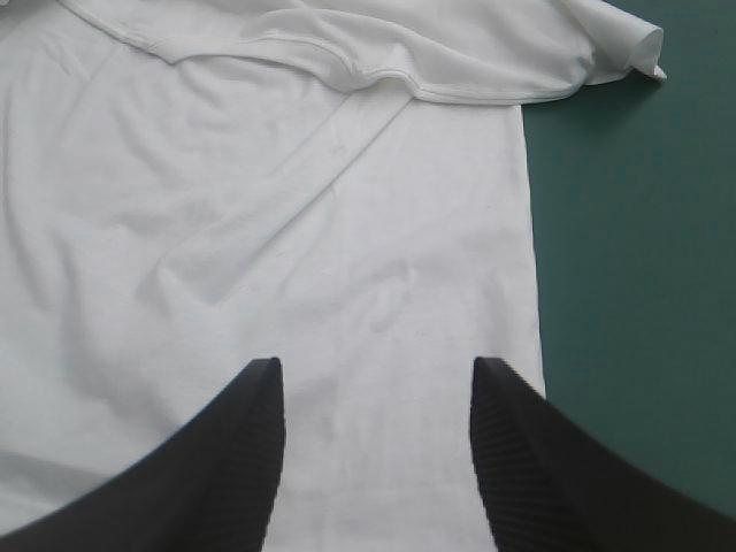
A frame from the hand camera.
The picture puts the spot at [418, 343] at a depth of 0.34 metres.
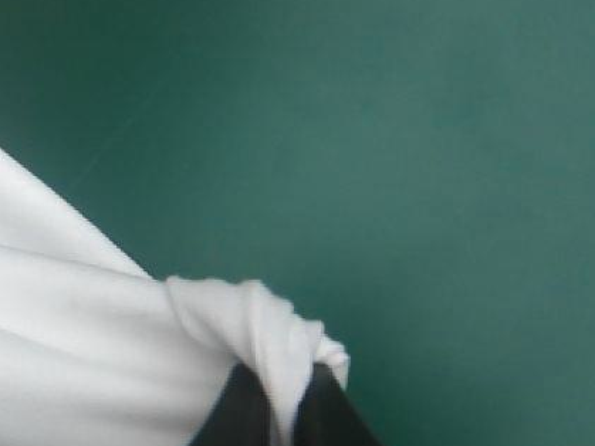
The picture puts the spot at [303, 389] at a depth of 0.11 metres.
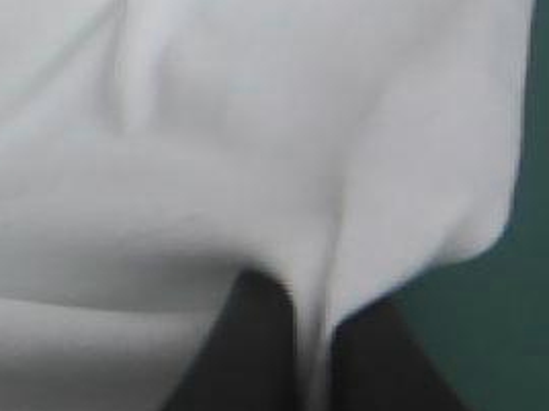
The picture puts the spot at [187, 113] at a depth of 0.32 metres.
